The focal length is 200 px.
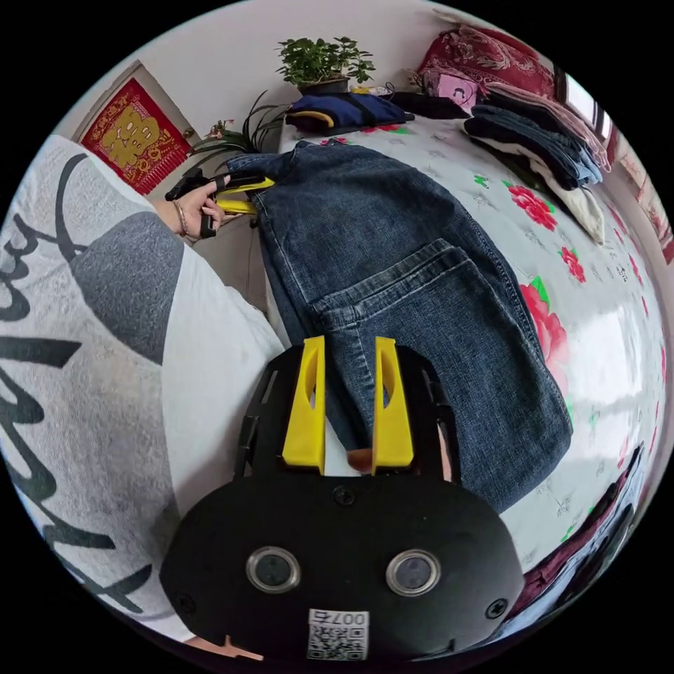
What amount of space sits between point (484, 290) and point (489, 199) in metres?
0.30

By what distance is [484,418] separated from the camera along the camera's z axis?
181 millimetres

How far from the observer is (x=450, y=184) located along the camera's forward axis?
0.31m

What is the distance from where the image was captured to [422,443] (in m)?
0.06

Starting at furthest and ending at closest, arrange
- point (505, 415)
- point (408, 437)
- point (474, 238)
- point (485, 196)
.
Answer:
1. point (485, 196)
2. point (474, 238)
3. point (505, 415)
4. point (408, 437)

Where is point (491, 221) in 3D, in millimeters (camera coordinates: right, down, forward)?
(301, -240, 274)

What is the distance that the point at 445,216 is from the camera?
235mm

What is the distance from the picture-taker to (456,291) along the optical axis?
0.743 ft

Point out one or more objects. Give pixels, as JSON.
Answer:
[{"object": "potted plant", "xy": [319, 63]}, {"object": "maroon garment", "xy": [545, 573]}, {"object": "flowered bed sheet", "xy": [604, 338]}, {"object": "dark blue jeans", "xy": [406, 281]}]

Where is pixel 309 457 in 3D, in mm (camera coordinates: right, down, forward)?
(-10, 39, 60)

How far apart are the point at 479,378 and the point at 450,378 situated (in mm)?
38

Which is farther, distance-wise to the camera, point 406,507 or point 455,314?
point 455,314

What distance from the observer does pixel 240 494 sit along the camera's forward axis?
43mm

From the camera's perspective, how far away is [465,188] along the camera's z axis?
0.997ft

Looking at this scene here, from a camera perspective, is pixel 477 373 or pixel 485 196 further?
pixel 485 196

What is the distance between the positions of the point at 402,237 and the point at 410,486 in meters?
0.29

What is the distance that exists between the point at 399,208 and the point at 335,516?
355 mm

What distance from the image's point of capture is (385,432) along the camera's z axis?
6.6 centimetres
